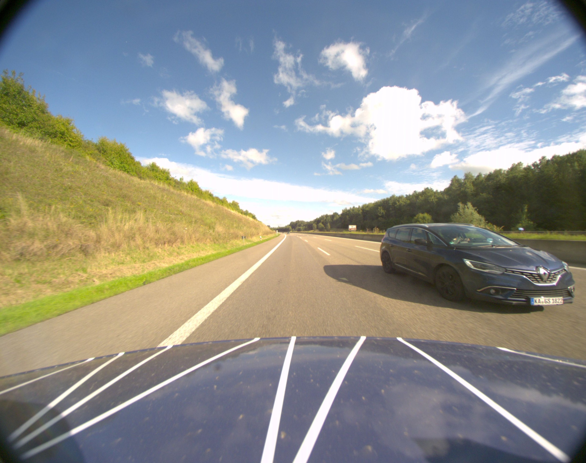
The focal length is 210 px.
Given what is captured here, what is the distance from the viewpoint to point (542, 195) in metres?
48.3

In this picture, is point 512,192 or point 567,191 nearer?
point 567,191

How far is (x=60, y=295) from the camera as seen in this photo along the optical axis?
6.28m

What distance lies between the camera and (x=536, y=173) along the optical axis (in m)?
49.3

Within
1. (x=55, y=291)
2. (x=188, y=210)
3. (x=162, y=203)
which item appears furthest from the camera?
(x=188, y=210)

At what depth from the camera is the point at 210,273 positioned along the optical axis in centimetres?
871

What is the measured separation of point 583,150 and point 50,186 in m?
93.8

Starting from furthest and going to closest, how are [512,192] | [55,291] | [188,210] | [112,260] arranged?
[512,192], [188,210], [112,260], [55,291]

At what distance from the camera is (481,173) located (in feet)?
205

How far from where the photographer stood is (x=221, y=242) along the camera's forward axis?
951 inches

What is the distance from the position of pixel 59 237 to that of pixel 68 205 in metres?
5.15

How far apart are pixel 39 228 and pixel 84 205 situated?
4.64m

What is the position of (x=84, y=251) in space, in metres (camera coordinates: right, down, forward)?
(-8.49, 0.71, 8.33)

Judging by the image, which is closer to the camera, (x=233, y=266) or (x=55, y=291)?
(x=55, y=291)

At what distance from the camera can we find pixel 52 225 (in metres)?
8.18

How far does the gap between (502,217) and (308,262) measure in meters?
66.4

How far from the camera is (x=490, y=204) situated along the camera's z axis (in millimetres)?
56131

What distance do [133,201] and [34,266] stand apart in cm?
1227

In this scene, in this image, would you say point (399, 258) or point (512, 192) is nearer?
point (399, 258)

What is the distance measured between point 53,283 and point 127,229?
5.72 metres

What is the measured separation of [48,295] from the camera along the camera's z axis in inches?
238

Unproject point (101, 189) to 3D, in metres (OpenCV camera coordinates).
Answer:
(-13.95, -3.19, 14.92)

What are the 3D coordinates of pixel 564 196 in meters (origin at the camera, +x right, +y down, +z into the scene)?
(56.29, -7.71, 42.91)
